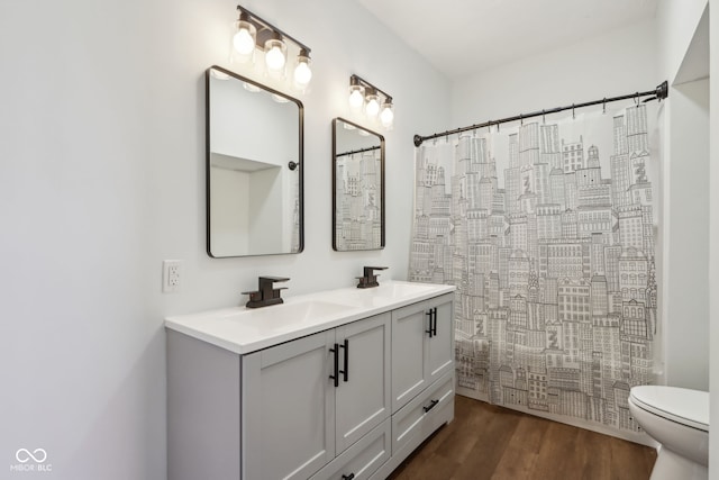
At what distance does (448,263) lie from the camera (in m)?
2.54

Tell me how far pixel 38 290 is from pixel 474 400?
256 cm

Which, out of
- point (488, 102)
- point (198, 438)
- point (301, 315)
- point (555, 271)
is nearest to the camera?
point (198, 438)

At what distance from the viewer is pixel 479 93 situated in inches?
120

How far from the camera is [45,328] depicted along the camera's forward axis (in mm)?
1032

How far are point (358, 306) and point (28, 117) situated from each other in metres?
1.31

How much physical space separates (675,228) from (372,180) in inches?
65.4

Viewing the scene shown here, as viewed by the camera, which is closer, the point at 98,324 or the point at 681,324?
the point at 98,324

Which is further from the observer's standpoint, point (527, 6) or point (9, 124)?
point (527, 6)

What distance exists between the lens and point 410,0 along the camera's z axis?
212cm

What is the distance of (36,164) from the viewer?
102cm

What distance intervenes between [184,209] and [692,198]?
2.34 metres

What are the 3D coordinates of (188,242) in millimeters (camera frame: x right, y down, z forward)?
(-694, 9, 1360)

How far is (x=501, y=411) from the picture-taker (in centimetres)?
230

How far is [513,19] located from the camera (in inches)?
90.4

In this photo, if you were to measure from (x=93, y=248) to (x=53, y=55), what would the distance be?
24.1 inches

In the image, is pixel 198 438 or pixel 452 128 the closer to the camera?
pixel 198 438

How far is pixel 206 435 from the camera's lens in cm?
111

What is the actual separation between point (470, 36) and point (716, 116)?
202cm

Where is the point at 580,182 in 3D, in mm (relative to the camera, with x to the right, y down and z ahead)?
(1347, -350, 2049)

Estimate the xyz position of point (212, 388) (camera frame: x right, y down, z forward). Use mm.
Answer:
(-469, 475, 1075)

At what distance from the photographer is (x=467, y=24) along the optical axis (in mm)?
2346

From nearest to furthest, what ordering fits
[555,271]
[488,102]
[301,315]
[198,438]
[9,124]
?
[9,124]
[198,438]
[301,315]
[555,271]
[488,102]
